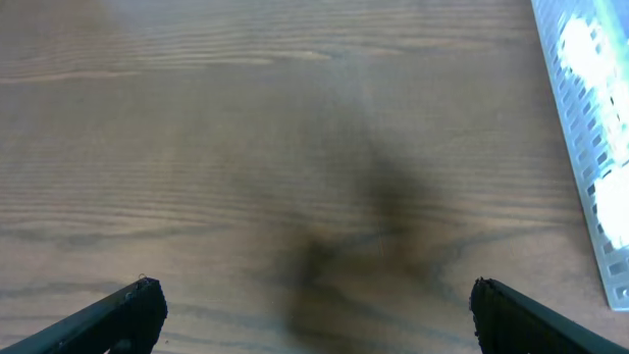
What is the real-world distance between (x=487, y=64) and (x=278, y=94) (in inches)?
7.92

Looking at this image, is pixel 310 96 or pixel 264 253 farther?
pixel 310 96

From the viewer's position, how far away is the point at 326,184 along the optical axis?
10.96 inches

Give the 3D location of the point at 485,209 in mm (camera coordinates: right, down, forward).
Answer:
(129, 25, 249)

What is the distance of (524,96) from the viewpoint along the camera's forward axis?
0.289 m

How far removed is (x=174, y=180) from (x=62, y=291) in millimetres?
126

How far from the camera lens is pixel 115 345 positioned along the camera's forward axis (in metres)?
0.077

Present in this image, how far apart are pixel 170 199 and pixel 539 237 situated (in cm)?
29.6

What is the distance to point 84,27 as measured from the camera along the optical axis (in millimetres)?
438

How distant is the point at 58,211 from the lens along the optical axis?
306 mm

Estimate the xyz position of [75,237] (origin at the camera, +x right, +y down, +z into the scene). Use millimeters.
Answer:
(-213, 54, 291)

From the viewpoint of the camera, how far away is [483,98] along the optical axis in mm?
294

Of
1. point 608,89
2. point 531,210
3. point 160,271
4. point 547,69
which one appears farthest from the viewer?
point 547,69

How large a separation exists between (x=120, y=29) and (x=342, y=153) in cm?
34.9

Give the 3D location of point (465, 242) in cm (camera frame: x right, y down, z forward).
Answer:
(11.0, 4.8, 24.0)

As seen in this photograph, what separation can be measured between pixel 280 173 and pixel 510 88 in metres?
0.218

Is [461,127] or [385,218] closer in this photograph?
[385,218]

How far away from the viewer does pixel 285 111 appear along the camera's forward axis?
32.0 centimetres

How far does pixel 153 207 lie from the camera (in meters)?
0.293

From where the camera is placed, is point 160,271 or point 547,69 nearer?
point 160,271

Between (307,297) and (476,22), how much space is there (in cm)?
31.3

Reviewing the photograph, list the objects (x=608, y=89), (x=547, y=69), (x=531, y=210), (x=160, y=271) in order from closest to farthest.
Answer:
(x=608, y=89)
(x=531, y=210)
(x=160, y=271)
(x=547, y=69)

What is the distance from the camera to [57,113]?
1.208 ft
